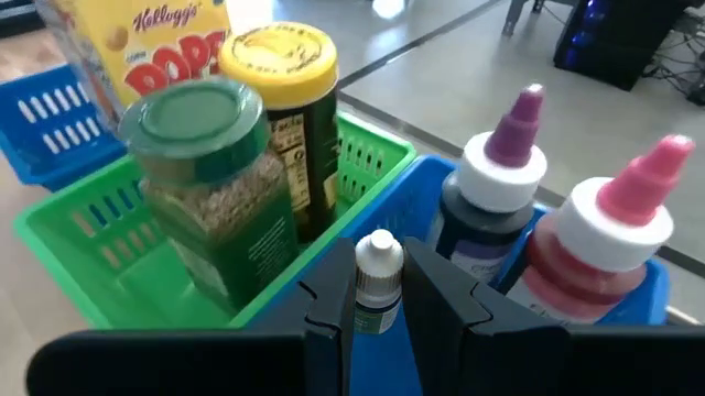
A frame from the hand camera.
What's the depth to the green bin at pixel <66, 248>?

15.6 centimeters.

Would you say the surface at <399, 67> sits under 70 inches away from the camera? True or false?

False.

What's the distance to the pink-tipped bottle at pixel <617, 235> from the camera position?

10.0 centimeters.

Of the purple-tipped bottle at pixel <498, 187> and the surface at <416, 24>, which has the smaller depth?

The purple-tipped bottle at pixel <498, 187>.

